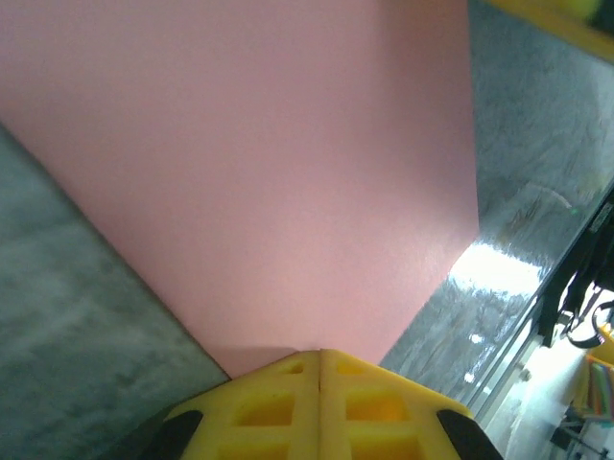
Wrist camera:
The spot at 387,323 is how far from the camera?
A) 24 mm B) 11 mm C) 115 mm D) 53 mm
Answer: C
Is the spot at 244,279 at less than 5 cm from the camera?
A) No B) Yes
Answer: A
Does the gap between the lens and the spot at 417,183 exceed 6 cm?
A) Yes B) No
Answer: A
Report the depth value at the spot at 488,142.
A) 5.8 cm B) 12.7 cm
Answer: B
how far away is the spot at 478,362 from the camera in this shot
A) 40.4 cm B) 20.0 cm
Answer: B
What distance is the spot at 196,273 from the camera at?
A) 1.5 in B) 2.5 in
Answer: B
